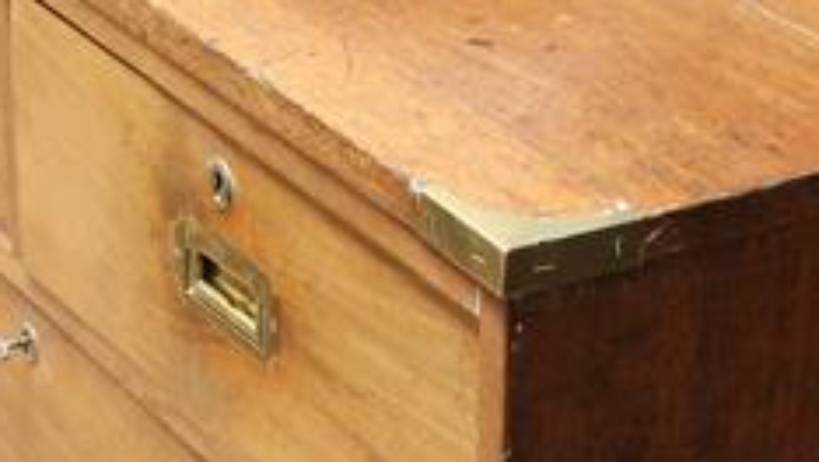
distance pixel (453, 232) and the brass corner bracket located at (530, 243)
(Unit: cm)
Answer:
4.6 cm
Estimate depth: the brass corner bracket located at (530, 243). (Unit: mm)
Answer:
2205 mm
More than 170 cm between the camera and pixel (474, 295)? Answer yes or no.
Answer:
Yes
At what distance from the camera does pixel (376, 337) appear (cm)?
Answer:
234.2 cm
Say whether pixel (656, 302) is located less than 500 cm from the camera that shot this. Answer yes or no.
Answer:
Yes
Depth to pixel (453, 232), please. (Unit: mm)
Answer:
2230 mm
